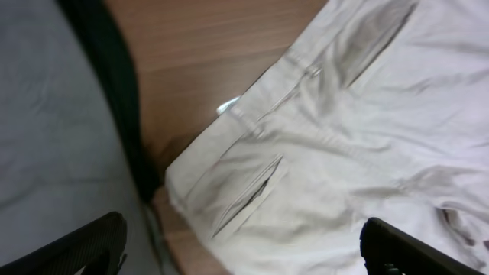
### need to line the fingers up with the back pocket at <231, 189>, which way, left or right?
left

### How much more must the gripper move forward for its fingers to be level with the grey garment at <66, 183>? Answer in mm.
159 mm

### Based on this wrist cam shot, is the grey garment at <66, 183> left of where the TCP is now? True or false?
true

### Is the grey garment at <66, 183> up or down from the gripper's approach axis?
down

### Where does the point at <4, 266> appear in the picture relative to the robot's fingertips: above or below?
below

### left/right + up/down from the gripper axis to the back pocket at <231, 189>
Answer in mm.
left by 19 mm and down by 138 mm

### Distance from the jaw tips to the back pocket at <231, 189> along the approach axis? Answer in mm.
201 mm

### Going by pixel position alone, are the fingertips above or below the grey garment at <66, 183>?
below

